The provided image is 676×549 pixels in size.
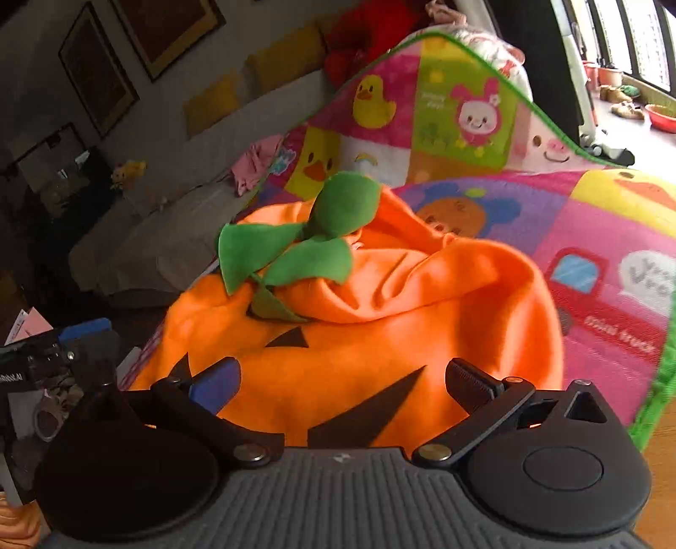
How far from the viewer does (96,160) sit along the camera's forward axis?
73.35 inches

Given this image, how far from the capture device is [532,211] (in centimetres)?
25.5

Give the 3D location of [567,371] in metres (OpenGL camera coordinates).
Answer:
(0.139, -0.053, -0.152)

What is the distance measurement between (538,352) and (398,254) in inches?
4.87

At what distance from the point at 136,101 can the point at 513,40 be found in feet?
7.059

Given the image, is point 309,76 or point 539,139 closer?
point 539,139

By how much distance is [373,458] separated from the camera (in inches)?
2.17

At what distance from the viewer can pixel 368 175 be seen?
628 millimetres

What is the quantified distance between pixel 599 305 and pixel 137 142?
2497 mm

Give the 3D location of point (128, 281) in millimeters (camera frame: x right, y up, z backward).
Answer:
(-1138, 22, -1395)

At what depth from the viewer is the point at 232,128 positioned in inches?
52.27

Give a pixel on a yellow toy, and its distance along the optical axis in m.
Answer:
[129,169], 1.795 m

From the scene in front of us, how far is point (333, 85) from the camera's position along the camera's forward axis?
3.432 ft

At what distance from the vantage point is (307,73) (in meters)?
1.135

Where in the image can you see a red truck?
[579,270]

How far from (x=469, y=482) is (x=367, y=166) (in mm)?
641

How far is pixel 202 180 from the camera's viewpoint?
5.067 ft

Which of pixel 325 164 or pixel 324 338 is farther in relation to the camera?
pixel 325 164
